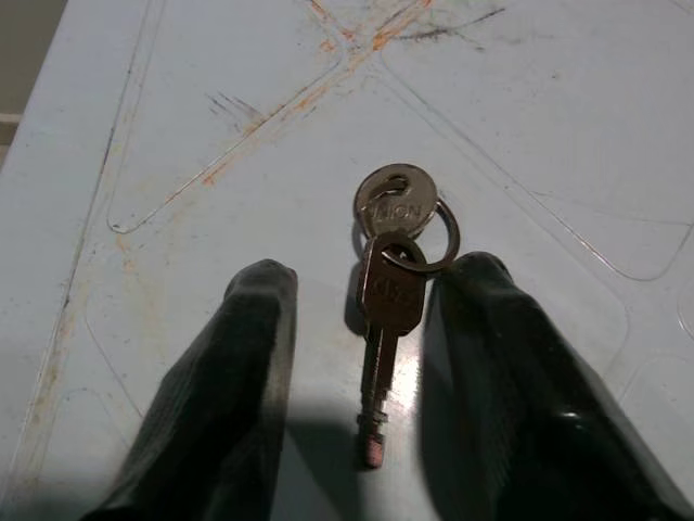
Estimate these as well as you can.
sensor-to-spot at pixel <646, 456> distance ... 2.3 in
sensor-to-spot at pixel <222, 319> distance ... 3.4 in
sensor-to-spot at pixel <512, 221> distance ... 4.4 in
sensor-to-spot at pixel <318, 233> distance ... 4.3 in
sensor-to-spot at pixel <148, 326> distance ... 3.9 in
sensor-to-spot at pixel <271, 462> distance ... 3.2 in
